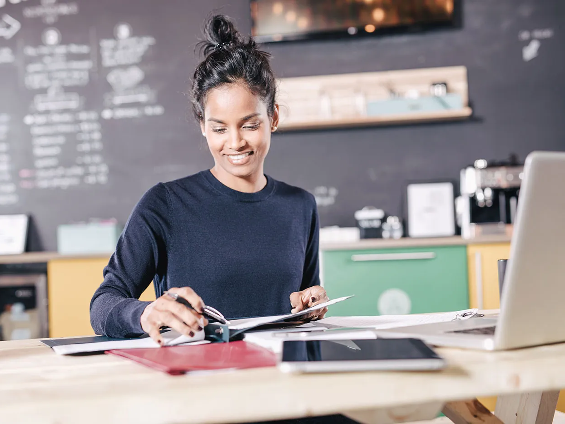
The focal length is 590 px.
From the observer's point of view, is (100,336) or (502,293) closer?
(502,293)

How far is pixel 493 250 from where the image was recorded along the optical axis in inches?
115

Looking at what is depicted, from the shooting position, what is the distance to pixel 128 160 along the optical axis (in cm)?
365

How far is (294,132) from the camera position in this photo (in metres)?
3.58

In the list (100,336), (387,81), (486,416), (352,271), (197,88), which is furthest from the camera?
(387,81)

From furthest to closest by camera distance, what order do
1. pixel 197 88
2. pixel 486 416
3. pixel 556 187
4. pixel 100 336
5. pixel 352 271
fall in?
pixel 352 271
pixel 197 88
pixel 100 336
pixel 486 416
pixel 556 187

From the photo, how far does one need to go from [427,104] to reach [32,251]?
100 inches

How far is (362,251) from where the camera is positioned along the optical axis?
2964 mm

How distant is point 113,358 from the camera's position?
2.69 ft

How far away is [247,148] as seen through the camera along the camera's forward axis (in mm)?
1476

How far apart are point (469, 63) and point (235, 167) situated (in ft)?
8.18

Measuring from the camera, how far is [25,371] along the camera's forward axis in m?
0.75

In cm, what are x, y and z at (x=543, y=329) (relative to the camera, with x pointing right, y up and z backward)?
(34, -15, -77)

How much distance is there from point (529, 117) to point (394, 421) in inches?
128

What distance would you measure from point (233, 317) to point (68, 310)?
6.21ft

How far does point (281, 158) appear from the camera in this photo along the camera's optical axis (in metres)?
3.58

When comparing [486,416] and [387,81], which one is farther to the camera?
[387,81]

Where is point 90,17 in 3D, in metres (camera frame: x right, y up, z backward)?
(-1.20, 1.22, -3.69)

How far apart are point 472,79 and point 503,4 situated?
0.47 m

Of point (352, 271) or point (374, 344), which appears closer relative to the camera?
point (374, 344)

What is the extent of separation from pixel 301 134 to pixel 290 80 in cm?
33

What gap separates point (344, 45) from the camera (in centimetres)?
358

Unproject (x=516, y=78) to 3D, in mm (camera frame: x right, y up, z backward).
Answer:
(1377, 787, -3509)
